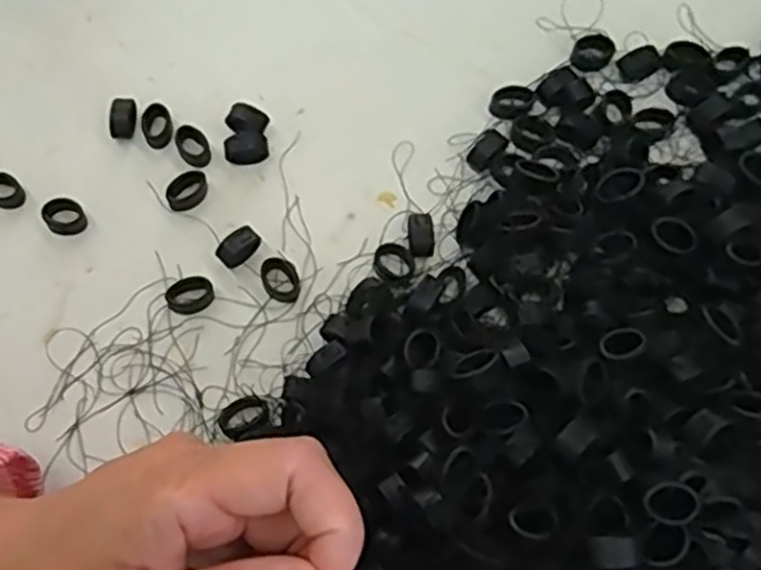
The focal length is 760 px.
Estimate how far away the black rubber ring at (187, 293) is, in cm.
34.1
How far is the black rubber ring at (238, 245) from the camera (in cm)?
34.5
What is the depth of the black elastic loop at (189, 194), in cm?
36.0
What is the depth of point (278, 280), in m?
0.340
